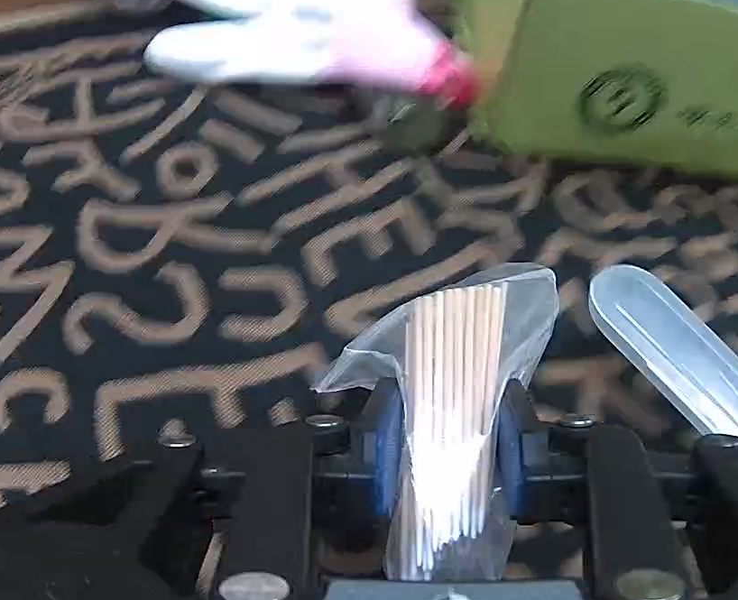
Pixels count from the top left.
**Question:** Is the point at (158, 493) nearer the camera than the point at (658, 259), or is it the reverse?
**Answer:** The point at (158, 493), it seems.

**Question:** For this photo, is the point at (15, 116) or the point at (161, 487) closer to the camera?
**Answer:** It's the point at (161, 487).

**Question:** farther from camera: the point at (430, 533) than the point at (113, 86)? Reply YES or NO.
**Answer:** NO.

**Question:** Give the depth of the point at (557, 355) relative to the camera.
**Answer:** Roughly 19.8 cm.

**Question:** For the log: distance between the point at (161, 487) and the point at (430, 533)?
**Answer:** Roughly 4.9 cm.

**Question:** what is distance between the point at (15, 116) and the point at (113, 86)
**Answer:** Around 4.2 cm.

